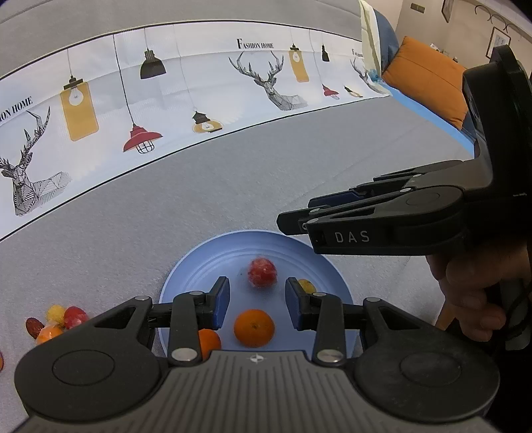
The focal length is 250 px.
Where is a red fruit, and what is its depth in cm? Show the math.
Pixel: (261, 274)
Opposite edges: (262, 257), (262, 287)
Apparent span = 287 - 257 = 30 px
Physical span ≈ 3.2 cm
Distance = focal length · physical span / apparent span = 250 · 3.2 / 30 = 26.7 cm
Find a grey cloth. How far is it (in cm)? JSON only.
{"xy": [111, 245], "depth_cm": 27.4}
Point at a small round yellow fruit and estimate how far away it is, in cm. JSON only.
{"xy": [56, 311], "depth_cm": 18.4}
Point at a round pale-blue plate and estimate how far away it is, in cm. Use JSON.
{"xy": [226, 254], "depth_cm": 27.8}
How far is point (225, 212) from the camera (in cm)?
33.6
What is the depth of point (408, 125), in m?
0.717
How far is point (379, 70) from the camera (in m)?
1.035
